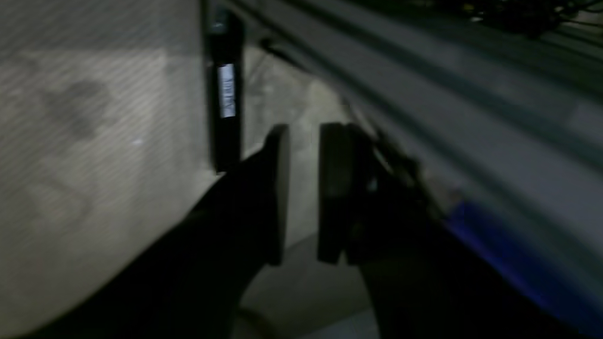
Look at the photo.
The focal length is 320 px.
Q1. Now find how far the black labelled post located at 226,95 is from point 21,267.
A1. 514 mm

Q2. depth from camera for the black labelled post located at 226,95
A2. 574 mm

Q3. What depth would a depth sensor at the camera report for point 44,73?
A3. 498 mm

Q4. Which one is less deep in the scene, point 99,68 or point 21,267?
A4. point 99,68

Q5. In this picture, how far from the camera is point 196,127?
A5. 637 mm

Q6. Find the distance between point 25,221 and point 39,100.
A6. 234 mm

